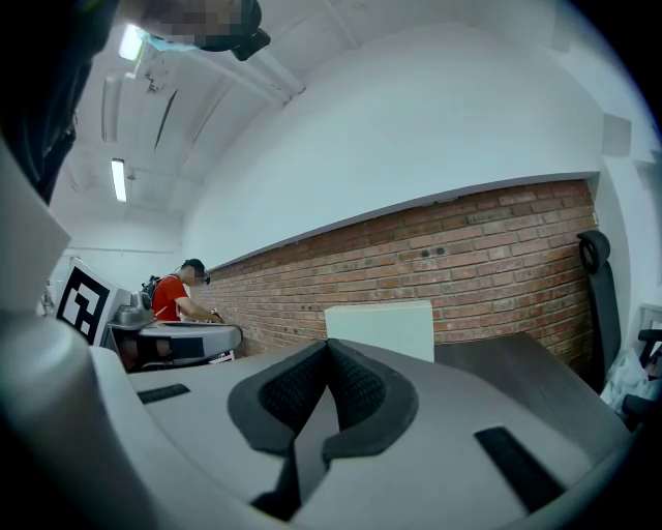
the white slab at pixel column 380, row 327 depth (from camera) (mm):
316
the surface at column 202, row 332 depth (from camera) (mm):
109
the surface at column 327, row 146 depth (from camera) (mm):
811
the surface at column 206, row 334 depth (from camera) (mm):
110
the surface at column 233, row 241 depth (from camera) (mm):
1353
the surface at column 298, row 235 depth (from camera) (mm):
916
